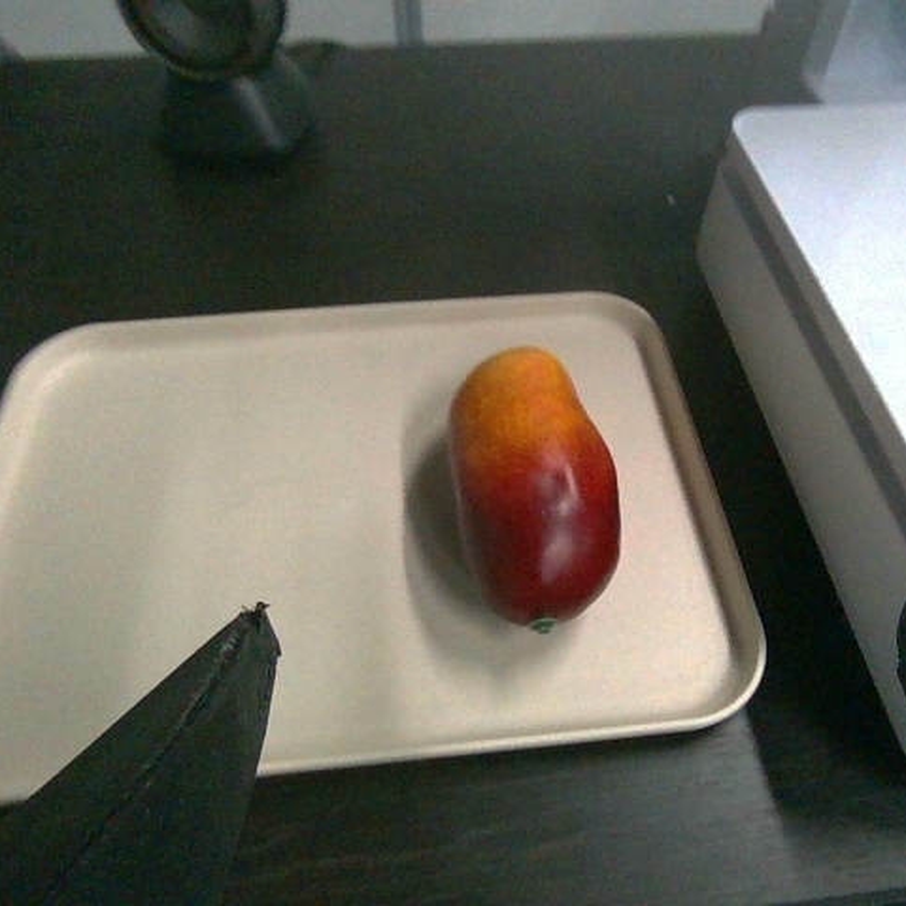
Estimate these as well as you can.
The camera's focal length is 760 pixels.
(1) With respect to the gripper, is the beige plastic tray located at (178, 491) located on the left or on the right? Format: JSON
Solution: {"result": "left"}
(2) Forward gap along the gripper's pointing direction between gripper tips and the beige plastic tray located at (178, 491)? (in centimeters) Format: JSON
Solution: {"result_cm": 19.5}
